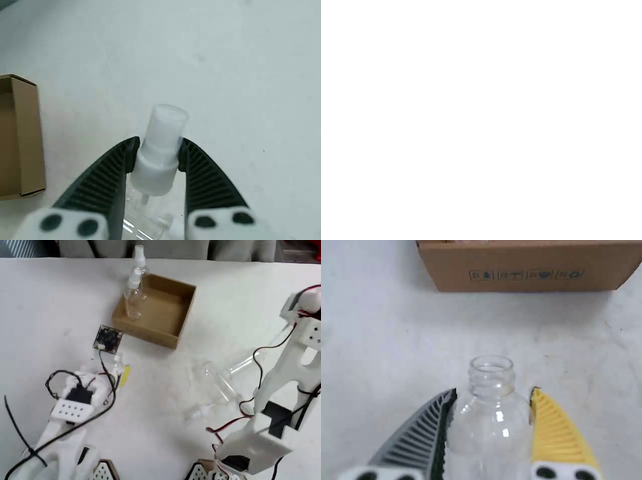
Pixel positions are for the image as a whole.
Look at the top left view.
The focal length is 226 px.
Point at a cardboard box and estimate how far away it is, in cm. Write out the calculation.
Pixel: (20, 135)
Edge pixels: (22, 78), (22, 196)
Span in the image = 196 - 78 = 118 px
Real span ≈ 15.6 cm
Distance from the camera = focal length * real span / span in the image = 226 * 15.6 / 118 = 29.9 cm
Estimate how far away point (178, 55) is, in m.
0.324
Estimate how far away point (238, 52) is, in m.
0.319
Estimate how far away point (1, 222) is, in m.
0.310
